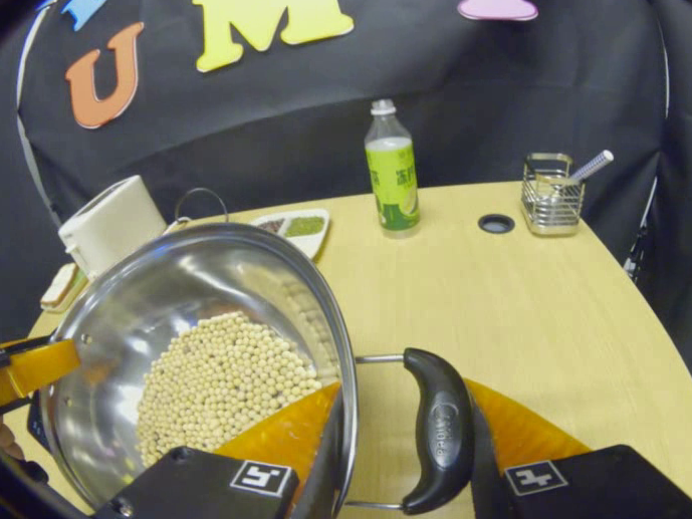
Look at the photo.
Depth to the green bottle at column 393, row 170, please. (Unit: mm) Answer in a sentence.
=> The green bottle at column 393, row 170 lies at roughly 402 millimeters from the camera.
Camera-to-point at column 579, row 201 range, in mm? Answer in a sentence.
=> The z-distance from the camera to the point at column 579, row 201 is 346 millimeters.
farther from camera: the point at column 469, row 225 than the counter at column 536, row 294?
=> Yes
